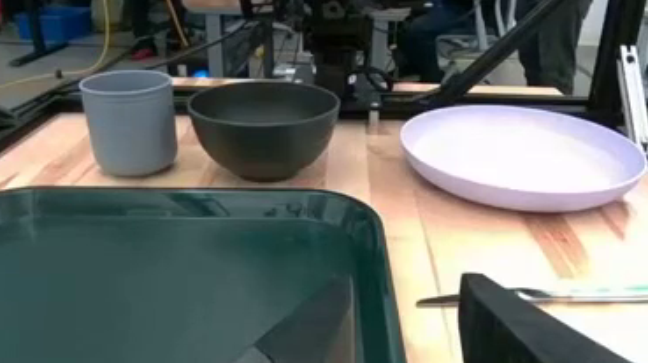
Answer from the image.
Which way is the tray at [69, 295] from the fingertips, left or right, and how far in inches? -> left: 8.4
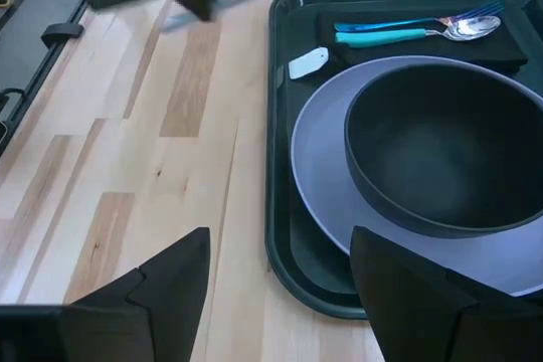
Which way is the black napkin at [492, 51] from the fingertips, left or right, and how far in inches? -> right: 11.2
